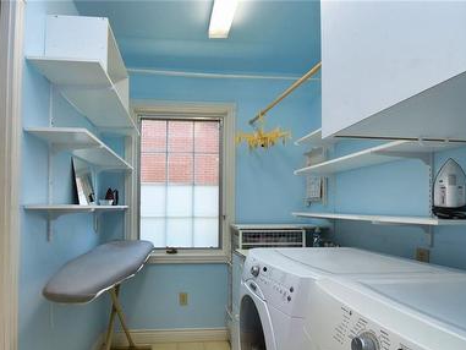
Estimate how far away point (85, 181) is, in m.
1.814
